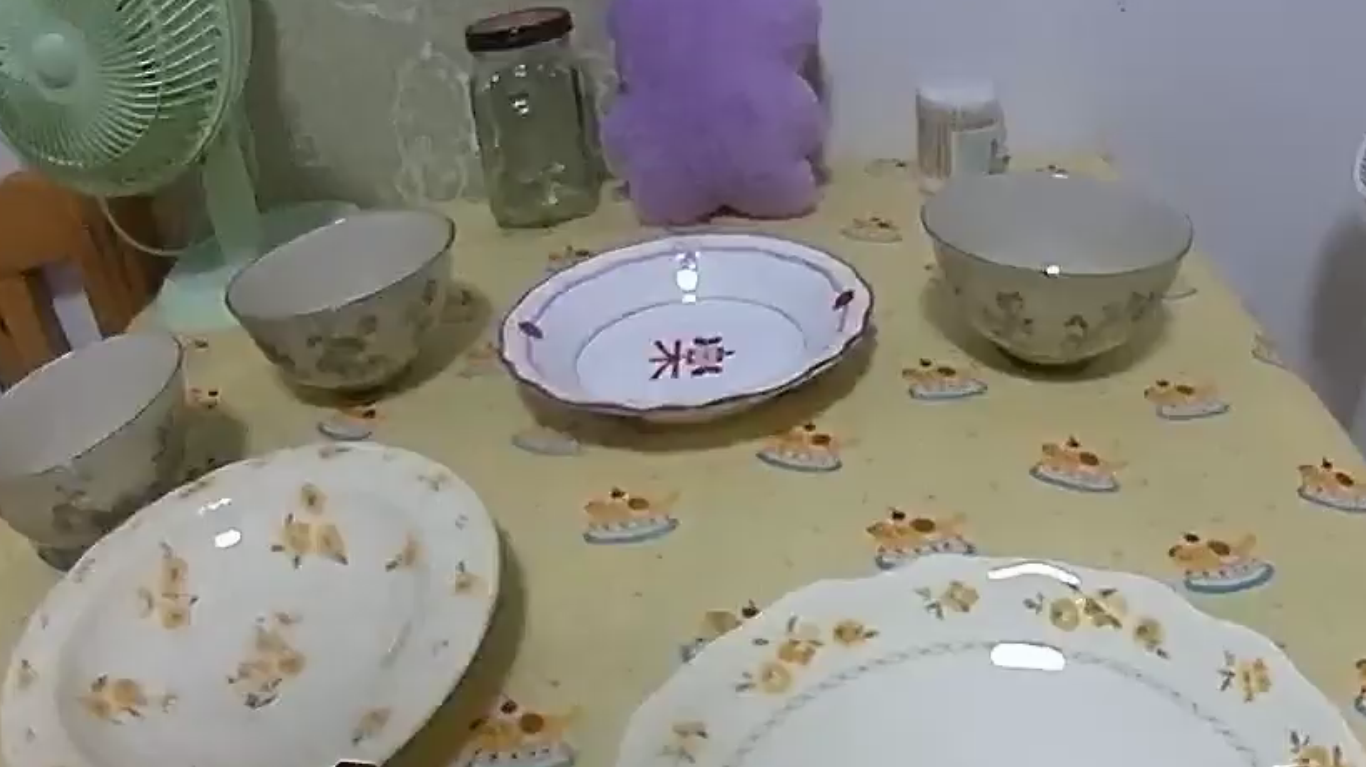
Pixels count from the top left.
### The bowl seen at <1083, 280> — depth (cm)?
The bowl seen at <1083, 280> lies at roughly 41.8 centimeters from the camera.

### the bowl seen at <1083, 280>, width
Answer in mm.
From the image, the width of the bowl seen at <1083, 280> is estimated at 105 millimeters.

